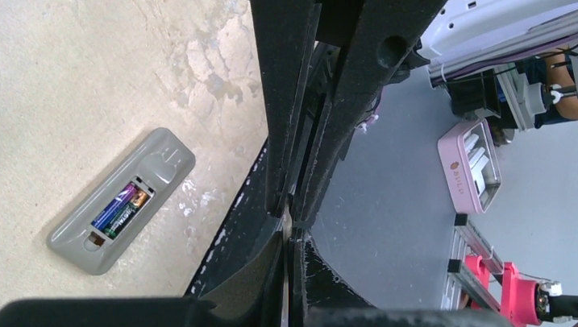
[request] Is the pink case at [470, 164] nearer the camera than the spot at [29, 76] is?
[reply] no
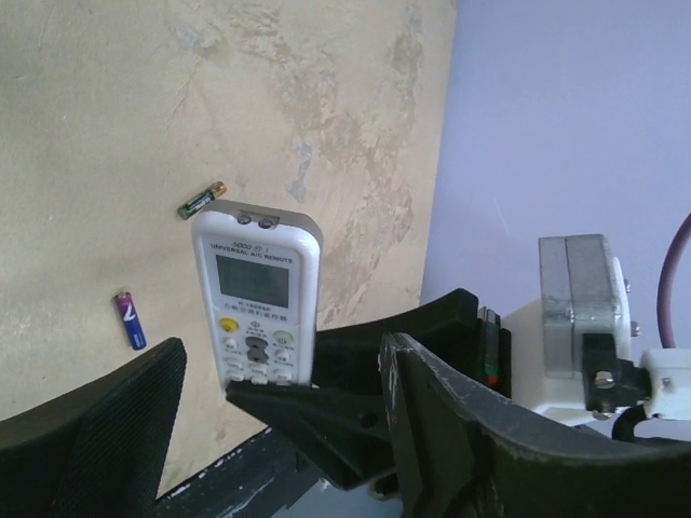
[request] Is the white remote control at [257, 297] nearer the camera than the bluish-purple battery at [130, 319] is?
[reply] yes
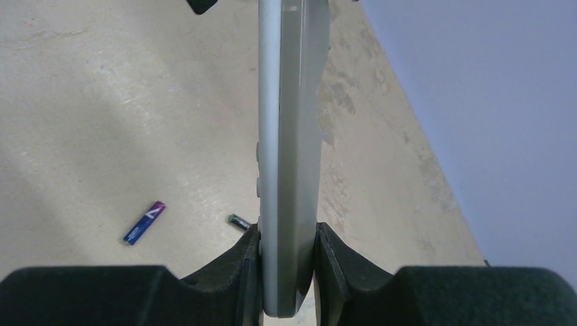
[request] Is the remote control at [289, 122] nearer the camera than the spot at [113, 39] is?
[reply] yes
